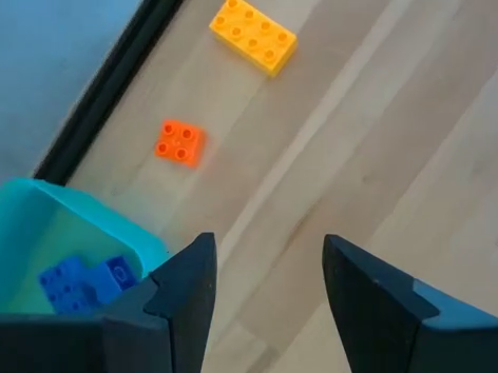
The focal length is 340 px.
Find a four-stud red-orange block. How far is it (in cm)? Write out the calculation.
Position in the image: (178, 149)
Opposite edges: (160, 137), (201, 148)
Size in the image = √((201 - 160)² + (148 - 137)²) = 42 px
Actual size ≈ 3.5 cm
Distance = focal length × actual size / size in the image = 340 × 3.5 / 42 = 28.3 cm
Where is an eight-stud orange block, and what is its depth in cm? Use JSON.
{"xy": [263, 41], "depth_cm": 26.6}
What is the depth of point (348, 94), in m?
0.272
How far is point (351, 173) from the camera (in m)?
0.270
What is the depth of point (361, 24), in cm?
27.2
